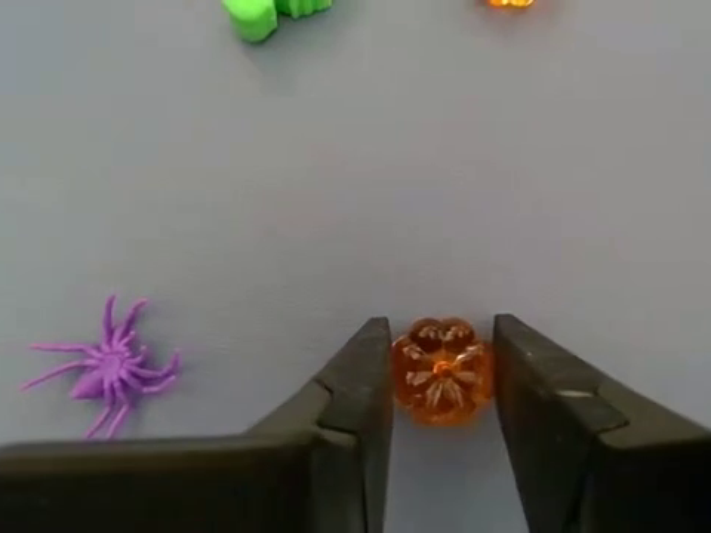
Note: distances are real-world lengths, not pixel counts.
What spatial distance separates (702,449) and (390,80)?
0.102 meters

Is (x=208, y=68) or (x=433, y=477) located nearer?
(x=433, y=477)

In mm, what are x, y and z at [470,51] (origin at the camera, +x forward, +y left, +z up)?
(118, -29, 54)

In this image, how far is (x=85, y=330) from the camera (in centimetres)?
11.3

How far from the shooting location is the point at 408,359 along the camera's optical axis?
0.328 feet

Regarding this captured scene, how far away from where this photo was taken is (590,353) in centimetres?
10.3

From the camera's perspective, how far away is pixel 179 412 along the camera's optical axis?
0.354ft

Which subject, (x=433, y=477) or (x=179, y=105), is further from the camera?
(x=179, y=105)

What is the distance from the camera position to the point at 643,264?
0.346ft

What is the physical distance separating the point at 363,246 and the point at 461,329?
1.15 inches

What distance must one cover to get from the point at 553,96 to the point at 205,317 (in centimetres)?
9.8

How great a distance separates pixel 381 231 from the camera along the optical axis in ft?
0.366

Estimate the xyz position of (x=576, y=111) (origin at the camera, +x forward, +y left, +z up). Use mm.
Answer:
(113, -54, 38)

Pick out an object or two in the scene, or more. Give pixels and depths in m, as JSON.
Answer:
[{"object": "purple spider", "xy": [108, 364], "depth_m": 0.109}, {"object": "small orange pumpkin", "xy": [440, 372], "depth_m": 0.098}]

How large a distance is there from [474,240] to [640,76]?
2.36 inches

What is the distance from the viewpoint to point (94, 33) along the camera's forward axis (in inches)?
4.98

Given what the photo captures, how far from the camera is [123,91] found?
0.123m
